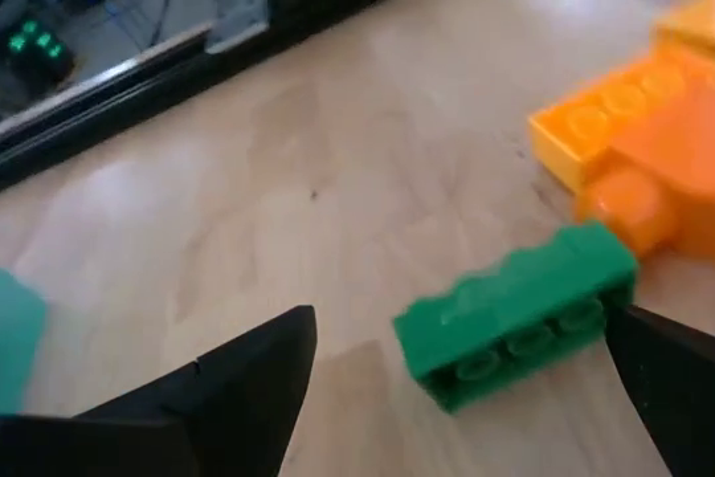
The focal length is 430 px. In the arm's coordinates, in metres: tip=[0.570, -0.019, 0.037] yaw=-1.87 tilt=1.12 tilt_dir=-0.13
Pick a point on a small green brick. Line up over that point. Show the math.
Small green brick: at (514, 330)
Where the gripper would land: (463, 325)
Offset right in the image ~ 0.012 m
Offset up in the image ~ -0.002 m
Image right, in the arm's axes = (cos(yaw), sin(yaw)) = (cos(-1.87), sin(-1.87)) = (-0.295, -0.956)
Image up, in the arm's axes = (-sin(yaw), cos(yaw)) = (0.956, -0.295)
Move = offset right * image right + offset up * image up = 0.012 * (-0.295, -0.956) + (-0.002) * (0.956, -0.295) = (-0.005, -0.011) m
Goal = tip + move = (0.570, -0.019) + (-0.005, -0.011) = (0.565, -0.030) m
Length of the move = sqrt((-0.005)**2 + (-0.011)**2) = 0.012 m
Lined up already (within 0.02 m)? 0.012 < 0.02, so yes
